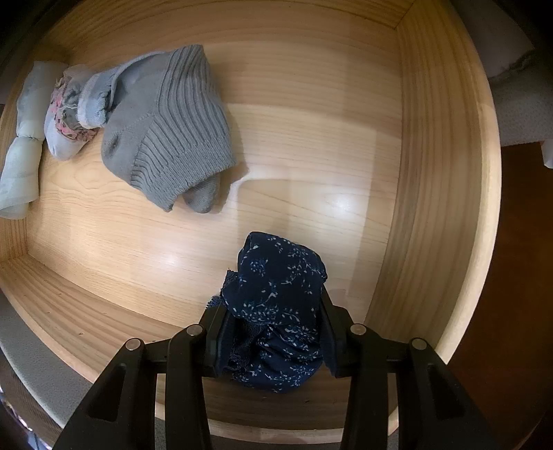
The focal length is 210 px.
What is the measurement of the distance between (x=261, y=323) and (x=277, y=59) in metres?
0.171

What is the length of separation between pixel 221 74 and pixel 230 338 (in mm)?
167

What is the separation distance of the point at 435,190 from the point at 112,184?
22.2 centimetres

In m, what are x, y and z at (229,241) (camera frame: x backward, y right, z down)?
(-0.139, -0.031, 0.004)

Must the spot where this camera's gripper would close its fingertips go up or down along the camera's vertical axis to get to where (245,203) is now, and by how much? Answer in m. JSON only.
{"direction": "up", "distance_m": 0.057}

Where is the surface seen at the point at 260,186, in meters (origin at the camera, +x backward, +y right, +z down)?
(-0.133, -0.010, -0.031)

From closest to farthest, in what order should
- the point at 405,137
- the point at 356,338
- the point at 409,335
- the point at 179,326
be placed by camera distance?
the point at 356,338 → the point at 409,335 → the point at 405,137 → the point at 179,326

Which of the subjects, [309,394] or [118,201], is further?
[118,201]

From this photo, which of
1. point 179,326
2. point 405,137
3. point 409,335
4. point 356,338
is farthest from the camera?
point 179,326

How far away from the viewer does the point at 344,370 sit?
63 millimetres

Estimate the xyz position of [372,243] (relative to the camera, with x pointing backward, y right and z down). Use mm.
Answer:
(-139, 68, 6)

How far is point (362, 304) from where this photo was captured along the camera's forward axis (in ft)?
0.479

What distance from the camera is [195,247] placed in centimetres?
14.0

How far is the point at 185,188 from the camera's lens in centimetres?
10.4

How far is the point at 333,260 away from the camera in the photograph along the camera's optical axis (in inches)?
5.53

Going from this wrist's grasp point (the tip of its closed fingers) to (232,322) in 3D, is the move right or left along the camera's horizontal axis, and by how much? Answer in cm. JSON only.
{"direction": "left", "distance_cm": 2.1}

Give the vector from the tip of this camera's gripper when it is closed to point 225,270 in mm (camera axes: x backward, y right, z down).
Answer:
(-13, -36, -12)

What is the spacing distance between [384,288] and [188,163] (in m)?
0.147

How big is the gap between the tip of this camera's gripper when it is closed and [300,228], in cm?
4.4

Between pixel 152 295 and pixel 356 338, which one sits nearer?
pixel 356 338

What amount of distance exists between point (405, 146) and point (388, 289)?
0.334 feet

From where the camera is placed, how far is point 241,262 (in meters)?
0.094

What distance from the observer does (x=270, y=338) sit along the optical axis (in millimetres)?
93

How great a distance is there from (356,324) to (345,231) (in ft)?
0.238

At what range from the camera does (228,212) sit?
0.136m

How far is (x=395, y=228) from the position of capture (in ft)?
0.430
